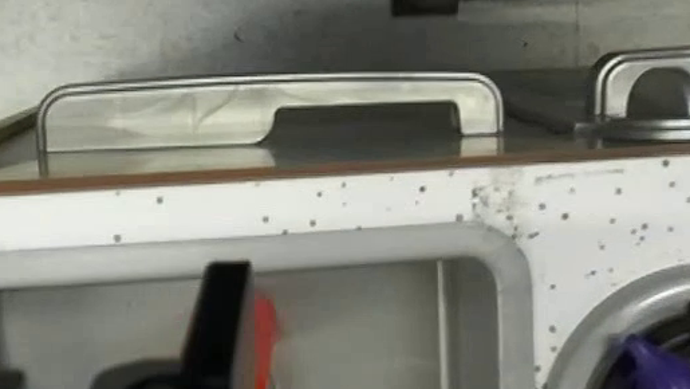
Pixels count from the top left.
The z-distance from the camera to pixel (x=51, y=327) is 0.459 metres.
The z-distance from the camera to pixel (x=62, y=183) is 0.391 metres.
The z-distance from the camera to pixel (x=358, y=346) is 0.468 metres.
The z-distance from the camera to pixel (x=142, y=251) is 0.388 metres.
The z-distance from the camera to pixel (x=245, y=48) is 0.955 metres.
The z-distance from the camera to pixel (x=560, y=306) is 0.400 metres.
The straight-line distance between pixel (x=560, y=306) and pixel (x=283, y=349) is 0.139 metres.
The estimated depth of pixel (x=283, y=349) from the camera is 0.468 metres.
